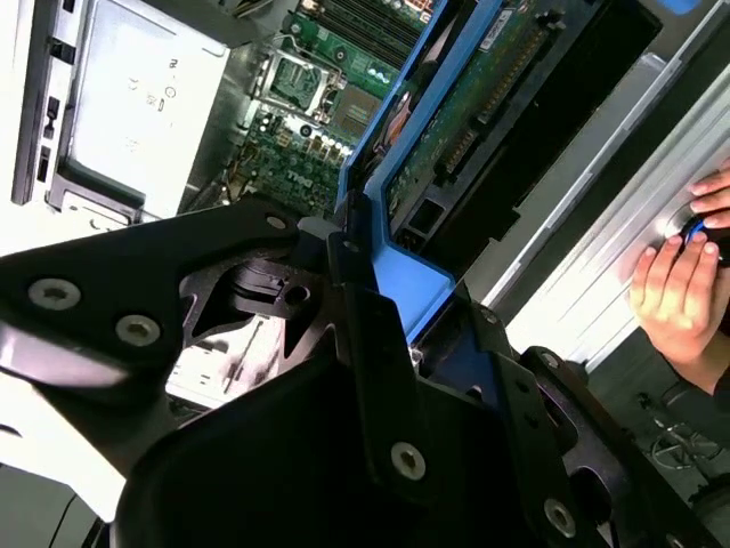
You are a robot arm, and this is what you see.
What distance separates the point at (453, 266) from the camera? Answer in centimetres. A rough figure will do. approximately 14 cm
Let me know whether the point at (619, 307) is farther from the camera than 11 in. yes
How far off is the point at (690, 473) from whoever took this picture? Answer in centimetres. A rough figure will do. approximately 168 cm
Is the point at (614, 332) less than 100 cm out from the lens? yes
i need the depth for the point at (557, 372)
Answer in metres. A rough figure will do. approximately 0.12 m
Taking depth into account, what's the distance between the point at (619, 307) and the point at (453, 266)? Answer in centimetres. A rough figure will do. approximately 51 cm
